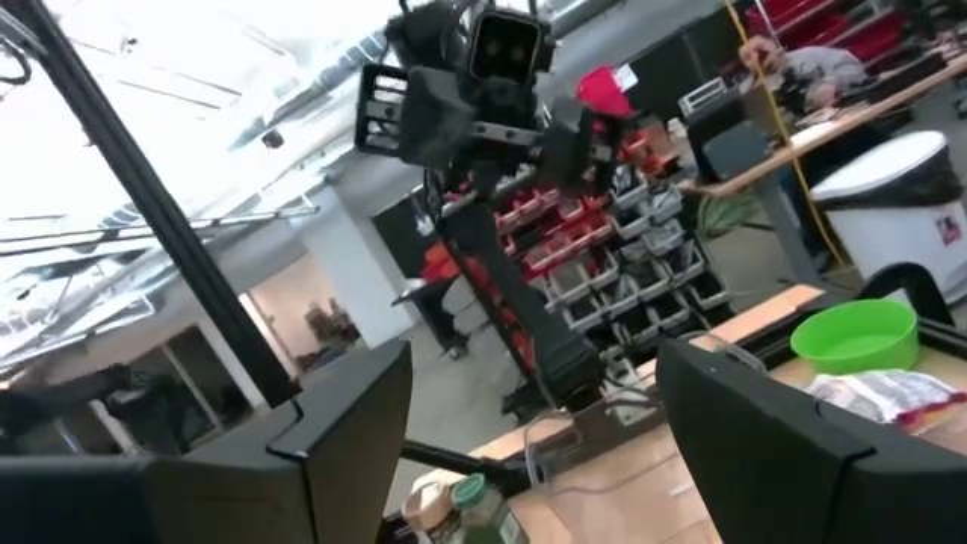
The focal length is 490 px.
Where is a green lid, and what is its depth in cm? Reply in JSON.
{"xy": [469, 491], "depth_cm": 54.2}
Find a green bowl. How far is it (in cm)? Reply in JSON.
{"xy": [857, 337], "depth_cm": 58.0}
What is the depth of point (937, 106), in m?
3.787
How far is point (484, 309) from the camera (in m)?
2.862
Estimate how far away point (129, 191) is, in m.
0.623
